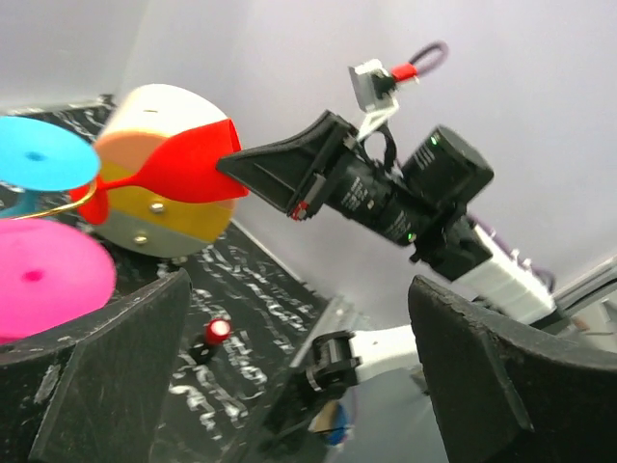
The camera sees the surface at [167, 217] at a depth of 59.0 centimetres.
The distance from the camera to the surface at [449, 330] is 10.6 centimetres.
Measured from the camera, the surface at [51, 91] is 79.3 centimetres away.
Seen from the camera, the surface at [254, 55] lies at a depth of 74.2 centimetres.
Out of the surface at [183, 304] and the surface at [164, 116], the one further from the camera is the surface at [164, 116].
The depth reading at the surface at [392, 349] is 56.8 centimetres.
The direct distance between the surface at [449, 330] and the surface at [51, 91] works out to 95.4 centimetres.
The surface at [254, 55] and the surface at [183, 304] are 71.1 centimetres apart.
